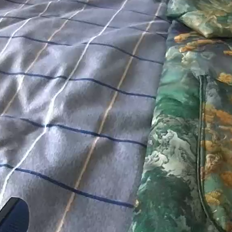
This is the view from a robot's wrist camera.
Do you think the spot at (36, 70) or the spot at (130, 8) is closer to the camera?
A: the spot at (36, 70)
B: the spot at (130, 8)
A
Do you think the spot at (223, 117) or the spot at (187, 69) is closer to the camera?
A: the spot at (187, 69)
B: the spot at (223, 117)
B
Do you think the spot at (14, 74) or the spot at (217, 109) is closer to the camera?
A: the spot at (217, 109)
B: the spot at (14, 74)
A
Depth to the spot at (53, 73), please.
A: 0.236 m
B: 0.465 m
C: 0.913 m
A
dist the spot at (130, 8) to the spot at (53, 73)?
A: 0.101 m
B: 0.159 m
C: 0.250 m
D: 0.064 m
B
I'm wondering how far the spot at (217, 109) is from the spot at (223, 117).
0.009 m
